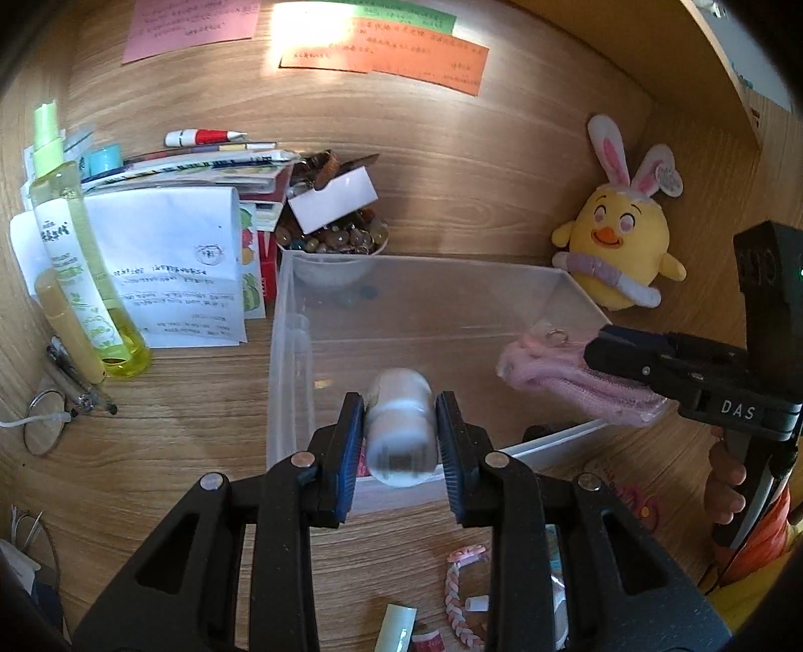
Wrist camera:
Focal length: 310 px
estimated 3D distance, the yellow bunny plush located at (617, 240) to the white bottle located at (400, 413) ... 37.0 cm
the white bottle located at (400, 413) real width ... 2.4 cm
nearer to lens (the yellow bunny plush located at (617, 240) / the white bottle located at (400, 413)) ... the white bottle
